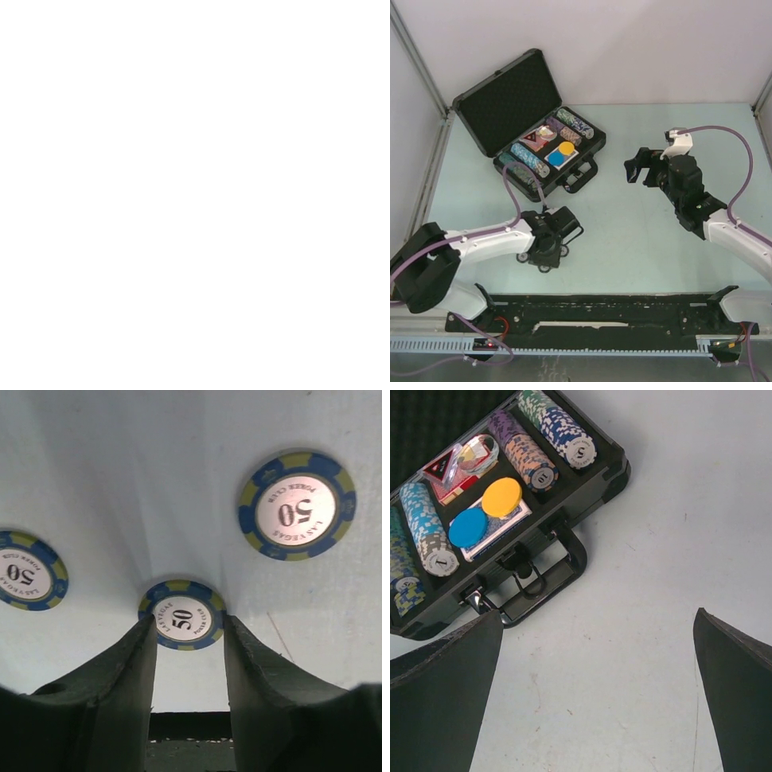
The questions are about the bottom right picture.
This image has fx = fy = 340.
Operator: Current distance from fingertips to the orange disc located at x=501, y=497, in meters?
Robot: 0.286 meters.
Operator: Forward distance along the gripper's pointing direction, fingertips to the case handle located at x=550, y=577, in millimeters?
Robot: 159 millimeters.
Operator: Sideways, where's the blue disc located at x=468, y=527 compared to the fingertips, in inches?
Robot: Left by 5.8 inches.
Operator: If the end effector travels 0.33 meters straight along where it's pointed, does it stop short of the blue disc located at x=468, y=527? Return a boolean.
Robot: False
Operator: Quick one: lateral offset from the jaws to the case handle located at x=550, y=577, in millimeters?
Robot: Left by 52 millimeters.
